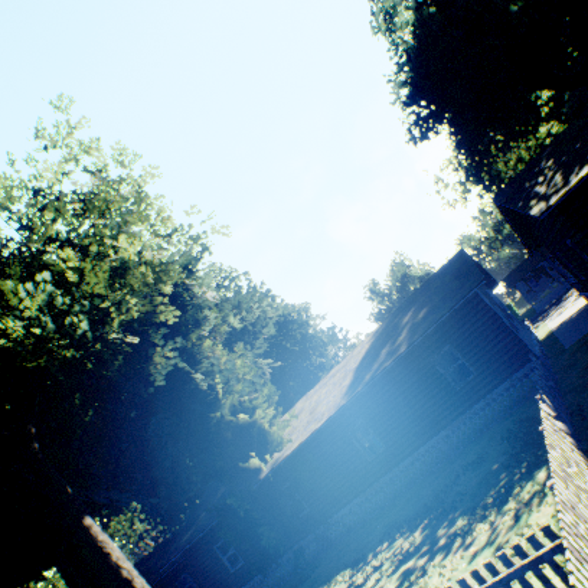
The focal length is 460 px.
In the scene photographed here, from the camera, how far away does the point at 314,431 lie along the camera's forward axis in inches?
745

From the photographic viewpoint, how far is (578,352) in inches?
673

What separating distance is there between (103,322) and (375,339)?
39.6ft

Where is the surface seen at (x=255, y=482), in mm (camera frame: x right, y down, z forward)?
(-1703, 8591, 20293)

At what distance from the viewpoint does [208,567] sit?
23101 millimetres

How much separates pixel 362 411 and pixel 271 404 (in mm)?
6202

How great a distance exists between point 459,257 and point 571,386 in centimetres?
897

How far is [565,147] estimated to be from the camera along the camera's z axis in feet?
48.0

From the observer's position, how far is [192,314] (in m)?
26.1

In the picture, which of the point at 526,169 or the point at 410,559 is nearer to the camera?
the point at 410,559

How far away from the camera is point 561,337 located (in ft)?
76.4

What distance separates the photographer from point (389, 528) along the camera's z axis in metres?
14.9

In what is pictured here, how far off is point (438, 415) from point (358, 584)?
7.77m

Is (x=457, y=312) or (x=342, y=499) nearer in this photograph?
(x=457, y=312)

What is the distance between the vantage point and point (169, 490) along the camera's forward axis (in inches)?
783

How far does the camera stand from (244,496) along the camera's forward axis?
20.2 meters

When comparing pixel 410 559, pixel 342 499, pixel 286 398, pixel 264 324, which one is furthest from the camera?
pixel 286 398

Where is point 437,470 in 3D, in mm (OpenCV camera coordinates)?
(5822, 7195, 17524)

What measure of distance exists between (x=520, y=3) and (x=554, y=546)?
24346 millimetres

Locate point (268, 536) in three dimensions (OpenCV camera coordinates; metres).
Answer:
(-1.10, 10.70, 19.30)

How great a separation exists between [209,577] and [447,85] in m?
32.3

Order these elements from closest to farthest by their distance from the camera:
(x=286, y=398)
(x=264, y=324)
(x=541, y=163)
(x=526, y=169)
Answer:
(x=541, y=163)
(x=526, y=169)
(x=264, y=324)
(x=286, y=398)

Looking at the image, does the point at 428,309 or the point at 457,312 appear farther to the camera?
the point at 428,309
